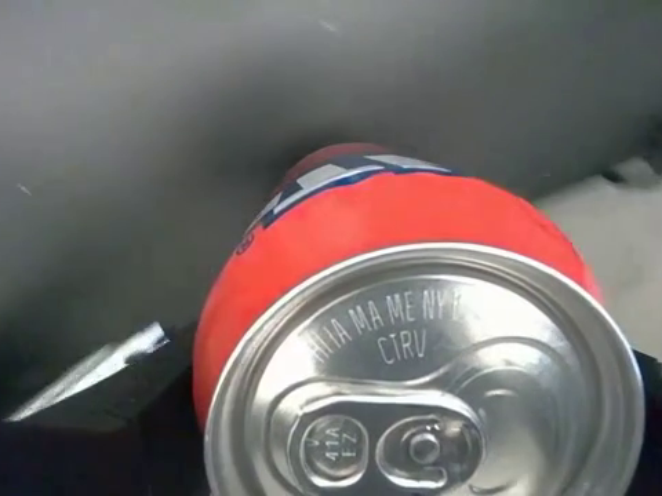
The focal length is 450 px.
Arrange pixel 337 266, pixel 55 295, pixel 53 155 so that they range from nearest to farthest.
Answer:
pixel 337 266, pixel 53 155, pixel 55 295

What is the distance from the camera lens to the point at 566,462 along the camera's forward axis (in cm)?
6.4

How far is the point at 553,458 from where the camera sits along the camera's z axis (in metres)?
0.063

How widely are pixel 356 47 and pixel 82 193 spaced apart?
0.138 meters

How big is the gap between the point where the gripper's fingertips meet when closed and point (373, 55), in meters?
0.133

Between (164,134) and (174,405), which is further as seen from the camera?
(164,134)

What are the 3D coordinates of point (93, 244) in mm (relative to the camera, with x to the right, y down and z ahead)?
(-112, -2, 210)

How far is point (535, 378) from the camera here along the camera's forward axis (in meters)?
0.060

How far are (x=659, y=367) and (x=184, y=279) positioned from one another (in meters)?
0.198

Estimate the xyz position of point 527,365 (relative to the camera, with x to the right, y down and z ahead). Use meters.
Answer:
(0.027, 0.016, 0.060)

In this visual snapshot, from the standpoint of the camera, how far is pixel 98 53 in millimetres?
179

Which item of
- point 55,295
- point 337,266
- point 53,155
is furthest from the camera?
point 55,295

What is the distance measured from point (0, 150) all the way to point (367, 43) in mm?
163

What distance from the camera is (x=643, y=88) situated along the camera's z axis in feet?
0.710

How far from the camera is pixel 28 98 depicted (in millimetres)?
182

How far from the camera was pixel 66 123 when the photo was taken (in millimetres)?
188

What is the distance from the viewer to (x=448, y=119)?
0.209 meters

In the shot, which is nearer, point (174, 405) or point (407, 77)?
point (174, 405)

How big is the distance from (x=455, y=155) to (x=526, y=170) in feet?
0.130

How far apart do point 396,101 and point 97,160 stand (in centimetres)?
13.5

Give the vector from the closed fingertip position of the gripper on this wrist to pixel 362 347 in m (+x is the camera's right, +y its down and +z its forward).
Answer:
(-0.007, -0.007, -0.051)

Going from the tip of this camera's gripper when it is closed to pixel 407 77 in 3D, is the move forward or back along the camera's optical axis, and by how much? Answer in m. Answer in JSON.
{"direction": "forward", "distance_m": 0.089}

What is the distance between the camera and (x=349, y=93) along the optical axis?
0.198 metres

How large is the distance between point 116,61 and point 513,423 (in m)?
0.193

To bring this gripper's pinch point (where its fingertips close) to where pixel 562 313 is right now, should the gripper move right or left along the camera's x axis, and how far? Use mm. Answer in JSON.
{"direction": "right", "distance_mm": 21}

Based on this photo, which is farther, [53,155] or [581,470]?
[53,155]

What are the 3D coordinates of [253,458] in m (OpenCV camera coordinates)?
(-0.011, 0.029, 0.060)
